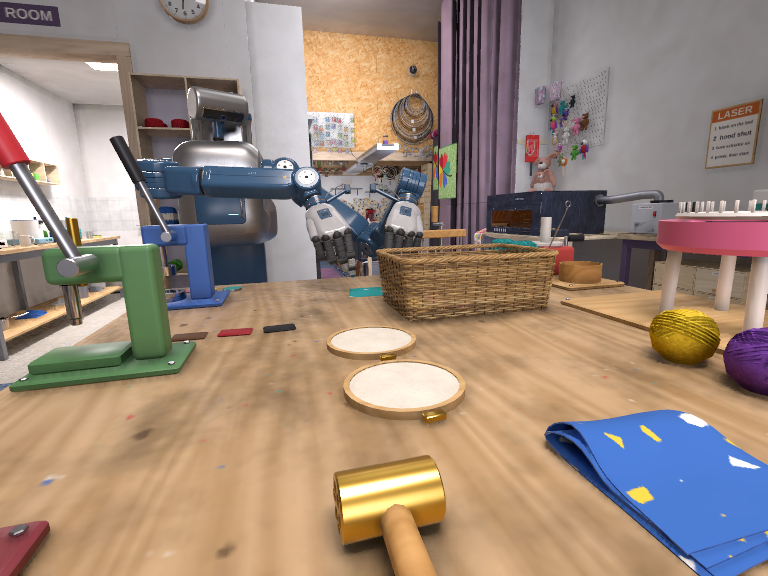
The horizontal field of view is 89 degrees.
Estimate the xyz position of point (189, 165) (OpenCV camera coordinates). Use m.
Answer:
(-0.731, -0.460, 1.463)

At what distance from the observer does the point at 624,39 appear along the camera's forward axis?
3622 mm

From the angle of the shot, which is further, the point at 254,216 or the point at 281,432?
the point at 254,216

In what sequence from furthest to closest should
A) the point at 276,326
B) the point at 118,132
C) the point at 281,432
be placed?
the point at 118,132 > the point at 276,326 > the point at 281,432

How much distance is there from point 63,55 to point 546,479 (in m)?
3.403

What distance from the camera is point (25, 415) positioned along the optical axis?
1.453ft

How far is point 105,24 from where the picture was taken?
2422 mm

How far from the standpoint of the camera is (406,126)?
6972 millimetres

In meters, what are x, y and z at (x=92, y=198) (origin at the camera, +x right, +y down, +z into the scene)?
(-4.324, -1.328, 5.778)

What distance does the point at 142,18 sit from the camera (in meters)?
2.464

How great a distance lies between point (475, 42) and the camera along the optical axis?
4.788 metres

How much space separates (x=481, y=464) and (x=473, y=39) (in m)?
5.834

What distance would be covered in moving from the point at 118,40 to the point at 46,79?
10.604 feet

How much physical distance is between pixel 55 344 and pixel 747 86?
5.797 m

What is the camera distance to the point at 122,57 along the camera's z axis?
2461mm

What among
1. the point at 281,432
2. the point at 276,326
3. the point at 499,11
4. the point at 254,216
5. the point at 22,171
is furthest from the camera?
the point at 499,11

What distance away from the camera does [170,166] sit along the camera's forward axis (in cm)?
109.7

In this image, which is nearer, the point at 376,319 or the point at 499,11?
the point at 376,319

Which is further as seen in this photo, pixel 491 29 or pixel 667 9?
pixel 491 29

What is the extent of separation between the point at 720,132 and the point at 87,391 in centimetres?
395.4

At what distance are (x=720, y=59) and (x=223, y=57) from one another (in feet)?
11.693

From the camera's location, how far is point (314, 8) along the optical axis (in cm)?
564.1

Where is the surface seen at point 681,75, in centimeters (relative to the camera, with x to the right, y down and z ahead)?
(240.2, -171.5, 314.5)
